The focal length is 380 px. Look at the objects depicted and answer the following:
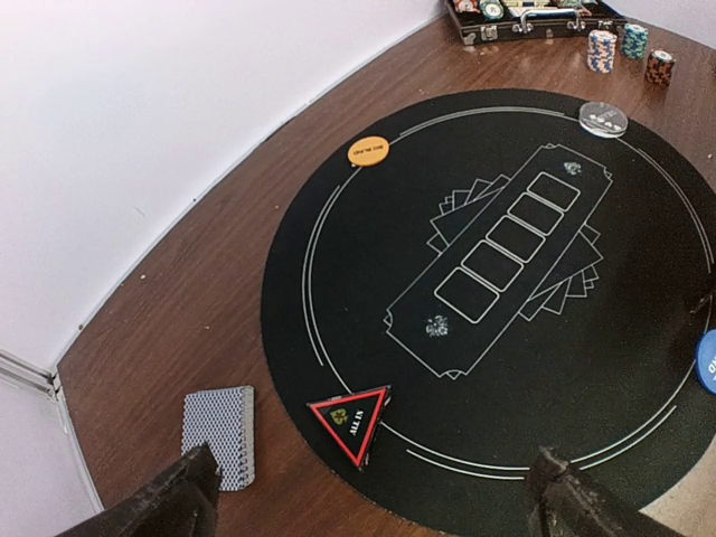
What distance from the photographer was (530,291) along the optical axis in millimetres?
288

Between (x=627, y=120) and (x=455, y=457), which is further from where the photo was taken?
(x=627, y=120)

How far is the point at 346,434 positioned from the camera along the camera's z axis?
0.868 feet

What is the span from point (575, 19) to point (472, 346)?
1.811 ft

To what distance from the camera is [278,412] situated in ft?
0.97

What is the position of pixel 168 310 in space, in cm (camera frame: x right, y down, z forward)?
(-22.8, 3.5, 39.0)

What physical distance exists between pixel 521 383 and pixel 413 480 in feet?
0.34

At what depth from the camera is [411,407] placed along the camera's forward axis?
0.880 ft

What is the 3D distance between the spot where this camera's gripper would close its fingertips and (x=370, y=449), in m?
0.18

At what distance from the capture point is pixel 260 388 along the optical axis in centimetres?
31.1

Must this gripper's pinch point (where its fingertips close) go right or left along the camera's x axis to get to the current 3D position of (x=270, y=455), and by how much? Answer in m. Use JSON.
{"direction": "left", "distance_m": 0.080}

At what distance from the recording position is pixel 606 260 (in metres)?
0.28

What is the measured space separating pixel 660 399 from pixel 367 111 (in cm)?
46.7

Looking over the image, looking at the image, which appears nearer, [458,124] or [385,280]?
[385,280]

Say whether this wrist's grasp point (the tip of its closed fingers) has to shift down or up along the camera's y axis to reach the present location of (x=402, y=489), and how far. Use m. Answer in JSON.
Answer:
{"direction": "down", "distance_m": 0.095}

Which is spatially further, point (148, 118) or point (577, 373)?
point (148, 118)

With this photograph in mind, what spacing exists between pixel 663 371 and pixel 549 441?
0.11m

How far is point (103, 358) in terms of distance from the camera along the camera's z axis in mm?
386

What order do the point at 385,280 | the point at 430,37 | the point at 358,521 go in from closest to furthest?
the point at 358,521
the point at 385,280
the point at 430,37

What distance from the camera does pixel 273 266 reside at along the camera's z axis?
1.233ft

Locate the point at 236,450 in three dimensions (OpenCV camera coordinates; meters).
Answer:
(-0.105, 0.136, 0.269)

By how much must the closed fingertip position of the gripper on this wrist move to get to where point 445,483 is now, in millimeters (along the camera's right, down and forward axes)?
(53, 89, 139)

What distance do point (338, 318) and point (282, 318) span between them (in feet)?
0.18

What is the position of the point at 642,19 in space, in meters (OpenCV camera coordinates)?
(0.537, -0.508, 0.476)

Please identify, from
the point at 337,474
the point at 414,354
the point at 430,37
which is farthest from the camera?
the point at 430,37

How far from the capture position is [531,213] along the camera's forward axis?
0.32 meters

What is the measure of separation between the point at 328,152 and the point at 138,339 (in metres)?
0.32
